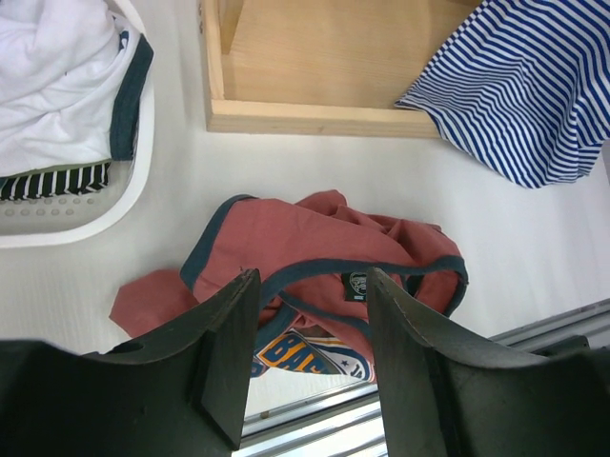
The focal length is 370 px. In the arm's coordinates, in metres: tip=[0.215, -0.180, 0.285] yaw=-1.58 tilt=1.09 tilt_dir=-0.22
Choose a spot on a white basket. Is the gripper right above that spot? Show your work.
White basket: pixel (62, 219)
Spot straight below the gripper: (220, 290)
Gap right in the picture ≈ -0.153 m
Gap up in the picture ≈ 0.066 m
Picture right, in the arm's axes = (cos(yaw), sin(yaw)) = (cos(-1.58), sin(-1.58)) = (-0.009, -1.000)
Picture up, in the arm's axes = (-sin(yaw), cos(yaw)) = (1.000, -0.009)
Move = gap right · picture right + gap up · picture up = -0.153 · (-0.009, -1.000) + 0.066 · (1.000, -0.009) = (0.067, 0.152) m
New position = tip + move = (0.215, -0.180) + (0.067, 0.152) = (0.282, -0.028) m
Distance to move = √(0.067² + 0.152²) = 0.166 m
Lined up (within 0.02 m)? 0.166 ≥ 0.02, so no
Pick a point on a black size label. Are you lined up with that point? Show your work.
Black size label: pixel (355, 281)
Spot straight below the gripper: (220, 290)
Gap right in the picture ≈ 0.120 m
Gap up in the picture ≈ 0.007 m
Picture right, in the arm's axes = (cos(yaw), sin(yaw)) = (cos(-1.58), sin(-1.58)) = (-0.009, -1.000)
Picture up, in the arm's axes = (-sin(yaw), cos(yaw)) = (1.000, -0.009)
Move = gap right · picture right + gap up · picture up = 0.120 · (-0.009, -1.000) + 0.007 · (1.000, -0.009) = (0.006, -0.120) m
New position = tip + move = (0.215, -0.180) + (0.006, -0.120) = (0.221, -0.300) m
Distance to move = √(0.006² + (-0.120)²) = 0.120 m
Lined up (within 0.02 m)? 0.120 ≥ 0.02, so no
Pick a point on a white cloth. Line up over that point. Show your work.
White cloth: pixel (67, 49)
Spot straight below the gripper: (220, 290)
Gap right in the picture ≈ -0.129 m
Gap up in the picture ≈ 0.161 m
Picture right, in the arm's axes = (cos(yaw), sin(yaw)) = (cos(-1.58), sin(-1.58)) = (-0.009, -1.000)
Picture up, in the arm's axes = (-sin(yaw), cos(yaw)) = (1.000, -0.009)
Move = gap right · picture right + gap up · picture up = -0.129 · (-0.009, -1.000) + 0.161 · (1.000, -0.009) = (0.162, 0.128) m
New position = tip + move = (0.215, -0.180) + (0.162, 0.128) = (0.377, -0.052) m
Distance to move = √(0.162² + 0.128²) = 0.206 m
Lined up to begin with (within 0.02 m)? 0.206 ≥ 0.02, so no
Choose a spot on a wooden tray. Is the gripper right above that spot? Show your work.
Wooden tray: pixel (320, 67)
Spot straight below the gripper: (220, 290)
Gap right in the picture ≈ 0.112 m
Gap up in the picture ≈ 0.280 m
Picture right, in the arm's axes = (cos(yaw), sin(yaw)) = (cos(-1.58), sin(-1.58)) = (-0.009, -1.000)
Picture up, in the arm's axes = (-sin(yaw), cos(yaw)) = (1.000, -0.009)
Move = gap right · picture right + gap up · picture up = 0.112 · (-0.009, -1.000) + 0.280 · (1.000, -0.009) = (0.279, -0.115) m
New position = tip + move = (0.215, -0.180) + (0.279, -0.115) = (0.494, -0.295) m
Distance to move = √(0.279² + (-0.115)²) = 0.302 m
Lined up (within 0.02 m)? 0.302 ≥ 0.02, so no
